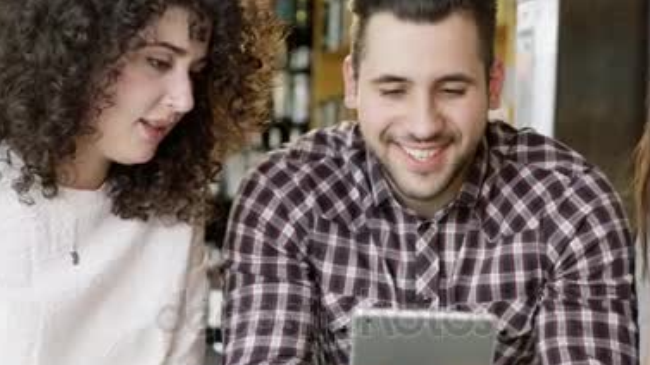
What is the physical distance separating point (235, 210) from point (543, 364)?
20.2 inches

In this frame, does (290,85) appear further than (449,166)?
Yes

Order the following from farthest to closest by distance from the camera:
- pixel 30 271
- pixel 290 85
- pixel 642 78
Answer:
pixel 290 85, pixel 642 78, pixel 30 271

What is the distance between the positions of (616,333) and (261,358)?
515 mm

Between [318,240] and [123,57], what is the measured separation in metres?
0.41

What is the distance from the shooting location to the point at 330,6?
7.91 metres

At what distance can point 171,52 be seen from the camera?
2259mm

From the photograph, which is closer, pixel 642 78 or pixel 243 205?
pixel 243 205

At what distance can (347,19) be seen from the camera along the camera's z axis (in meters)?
7.51

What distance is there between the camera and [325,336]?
7.95 feet

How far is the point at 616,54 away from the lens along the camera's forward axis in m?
4.54

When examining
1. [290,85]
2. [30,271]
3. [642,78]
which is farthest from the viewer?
[290,85]

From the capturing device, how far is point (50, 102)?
224cm

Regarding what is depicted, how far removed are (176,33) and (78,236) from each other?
318 mm

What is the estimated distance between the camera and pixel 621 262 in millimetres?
2374

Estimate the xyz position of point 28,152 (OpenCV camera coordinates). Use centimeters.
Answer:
(-41, -4, 221)

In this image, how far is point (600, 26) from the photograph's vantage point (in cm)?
455

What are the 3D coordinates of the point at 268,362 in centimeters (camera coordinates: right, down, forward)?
(-8, 26, 226)

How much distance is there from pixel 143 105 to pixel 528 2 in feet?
8.90

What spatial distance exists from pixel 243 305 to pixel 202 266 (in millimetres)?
101

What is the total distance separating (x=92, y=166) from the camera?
2.30m

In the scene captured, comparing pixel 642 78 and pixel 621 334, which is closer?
pixel 621 334

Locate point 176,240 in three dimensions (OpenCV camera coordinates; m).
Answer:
(-0.21, 0.08, 2.31)
